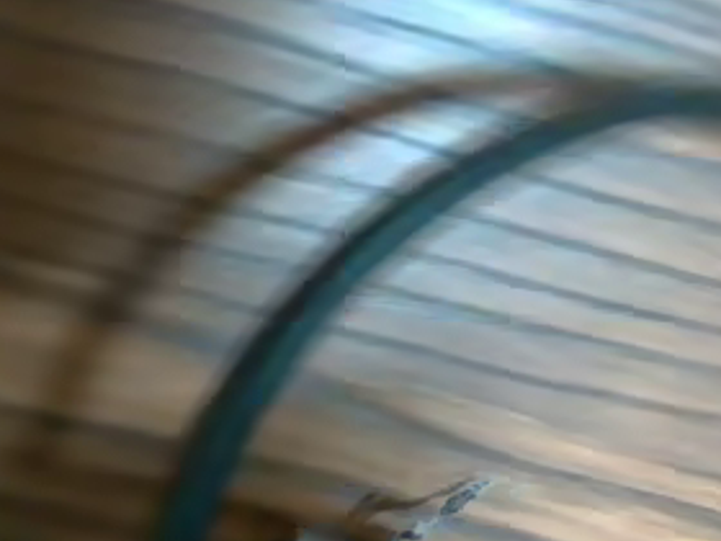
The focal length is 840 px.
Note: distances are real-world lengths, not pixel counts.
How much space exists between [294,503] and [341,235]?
3.1 centimetres

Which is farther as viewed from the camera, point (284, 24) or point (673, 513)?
point (673, 513)

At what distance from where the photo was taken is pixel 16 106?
78 mm

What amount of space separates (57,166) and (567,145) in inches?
2.06

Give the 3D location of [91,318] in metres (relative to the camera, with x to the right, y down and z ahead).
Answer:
(-0.027, 0.005, 0.084)

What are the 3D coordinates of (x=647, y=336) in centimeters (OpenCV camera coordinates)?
(3.4, 0.8, 9.8)

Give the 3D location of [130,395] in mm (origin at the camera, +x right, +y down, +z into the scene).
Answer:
(-24, 13, 87)

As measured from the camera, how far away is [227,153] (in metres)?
0.08

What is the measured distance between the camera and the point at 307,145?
85 millimetres

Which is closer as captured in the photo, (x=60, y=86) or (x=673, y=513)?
(x=60, y=86)

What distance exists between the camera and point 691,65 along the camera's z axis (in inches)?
3.60

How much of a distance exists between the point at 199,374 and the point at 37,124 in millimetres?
30

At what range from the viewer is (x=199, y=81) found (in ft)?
0.27

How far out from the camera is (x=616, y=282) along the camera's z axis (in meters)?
0.10

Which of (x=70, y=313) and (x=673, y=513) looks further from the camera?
(x=673, y=513)

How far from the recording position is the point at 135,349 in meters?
0.09

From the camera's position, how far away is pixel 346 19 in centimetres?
8.2

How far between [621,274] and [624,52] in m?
0.02

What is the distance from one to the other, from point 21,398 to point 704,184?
0.08m

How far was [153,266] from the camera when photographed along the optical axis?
0.276ft
